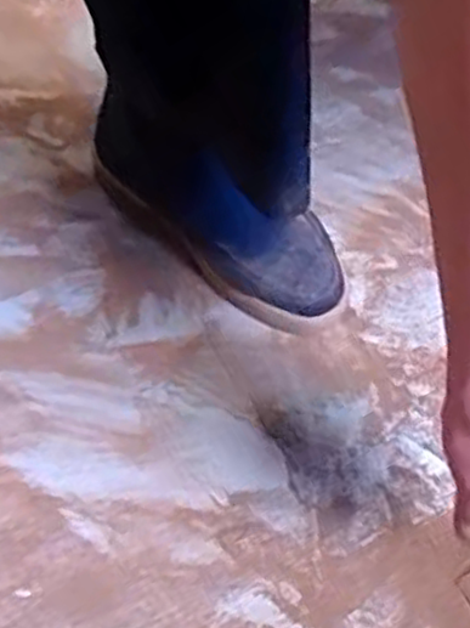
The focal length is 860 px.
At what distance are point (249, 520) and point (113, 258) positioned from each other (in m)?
0.255

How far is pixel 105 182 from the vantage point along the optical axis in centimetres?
74.8

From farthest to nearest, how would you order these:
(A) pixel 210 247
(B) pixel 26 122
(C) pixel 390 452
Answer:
(B) pixel 26 122, (A) pixel 210 247, (C) pixel 390 452

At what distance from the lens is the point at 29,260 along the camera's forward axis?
0.715 m

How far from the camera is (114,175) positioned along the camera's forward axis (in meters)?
0.731

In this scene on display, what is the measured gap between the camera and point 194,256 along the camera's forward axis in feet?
2.297

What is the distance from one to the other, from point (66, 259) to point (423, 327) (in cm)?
29.2

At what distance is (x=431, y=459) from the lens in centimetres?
61.2

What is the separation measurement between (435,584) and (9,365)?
1.146ft

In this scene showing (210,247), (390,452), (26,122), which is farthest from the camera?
(26,122)

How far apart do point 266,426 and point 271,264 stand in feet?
0.408

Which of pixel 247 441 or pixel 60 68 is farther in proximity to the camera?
pixel 60 68

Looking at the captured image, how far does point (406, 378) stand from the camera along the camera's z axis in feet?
2.143

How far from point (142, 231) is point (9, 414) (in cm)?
19.6

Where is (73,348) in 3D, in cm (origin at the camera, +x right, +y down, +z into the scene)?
(-12.2, 2.7, 66.4)

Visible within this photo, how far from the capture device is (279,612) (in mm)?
541

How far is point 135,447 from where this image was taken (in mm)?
611

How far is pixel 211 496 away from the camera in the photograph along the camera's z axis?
0.591 metres

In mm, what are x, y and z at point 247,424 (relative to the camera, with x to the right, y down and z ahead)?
(9, 81, 626)

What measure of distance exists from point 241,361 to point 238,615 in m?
0.200

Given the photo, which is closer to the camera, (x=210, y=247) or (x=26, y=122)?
(x=210, y=247)

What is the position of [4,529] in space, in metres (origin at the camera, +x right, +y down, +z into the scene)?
(-0.156, 0.145, 0.574)
